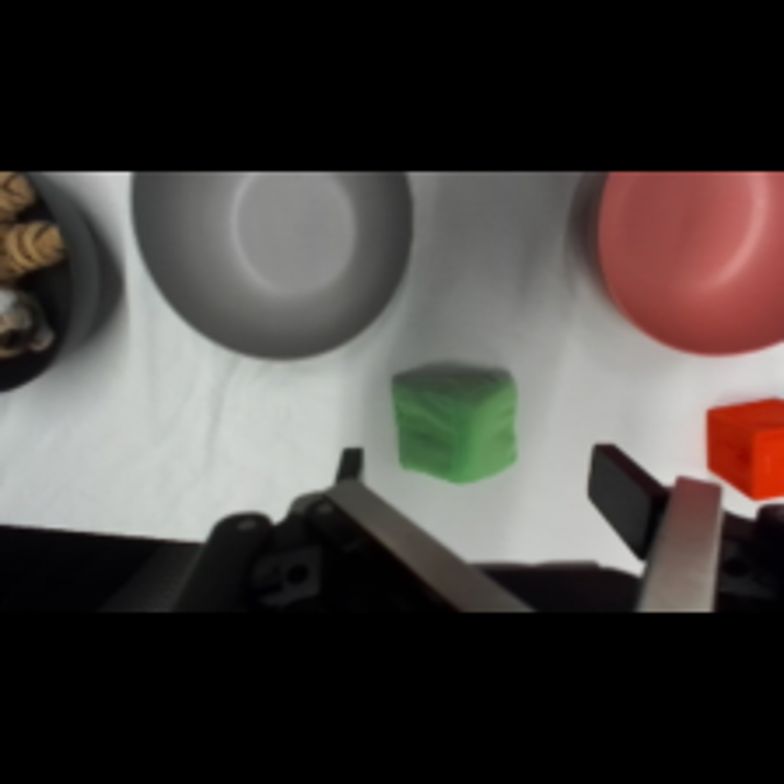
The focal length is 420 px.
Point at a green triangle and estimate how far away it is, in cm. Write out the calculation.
Location: (456, 421)
Opposite edges: (397, 423), (516, 423)
Size in the image = 516 - 397 = 119 px
True size ≈ 9.5 cm
Distance from the camera = focal length · true size / size in the image = 420 · 9.5 / 119 = 33.5 cm
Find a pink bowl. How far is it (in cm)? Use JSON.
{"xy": [691, 264], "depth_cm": 31.1}
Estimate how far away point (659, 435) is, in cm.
36.1
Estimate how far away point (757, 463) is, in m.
0.313
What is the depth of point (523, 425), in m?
0.362
